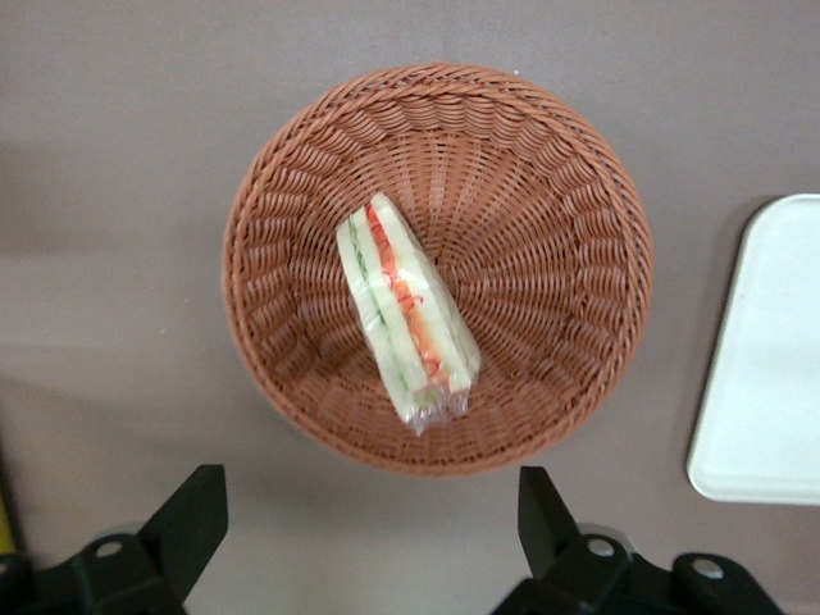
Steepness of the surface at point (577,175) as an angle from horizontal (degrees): 65 deg
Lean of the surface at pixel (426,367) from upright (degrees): 52 deg
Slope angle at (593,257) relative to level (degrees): 63 deg
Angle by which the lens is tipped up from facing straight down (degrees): 19 deg
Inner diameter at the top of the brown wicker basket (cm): 27.3 centimetres
